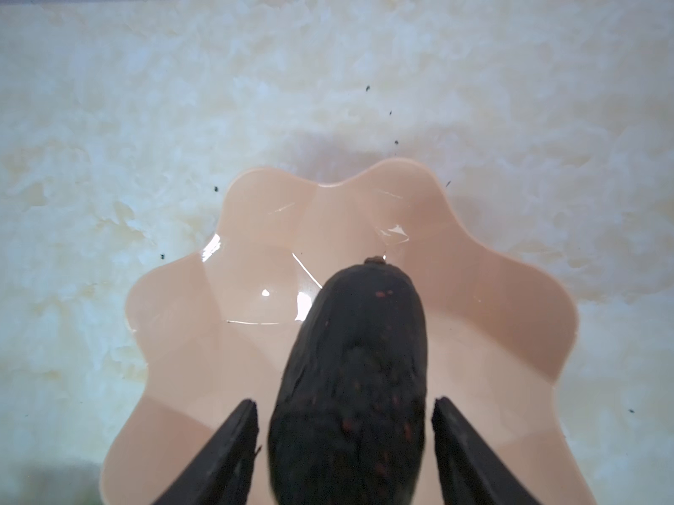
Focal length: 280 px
Operator: Is it more than 3.1 centimeters in a straight line from the gripper's fingertips to the dark bumpy avocado? Reply YES or NO.
Robot: NO
Operator: From the camera's view, is the pink wavy plastic bowl seen at x=509, y=314 to the left of my hand? Reply YES or NO.
Robot: NO
Operator: From where the camera sits, is the pink wavy plastic bowl seen at x=509, y=314 farther or closer than the dark bumpy avocado?
Robot: farther
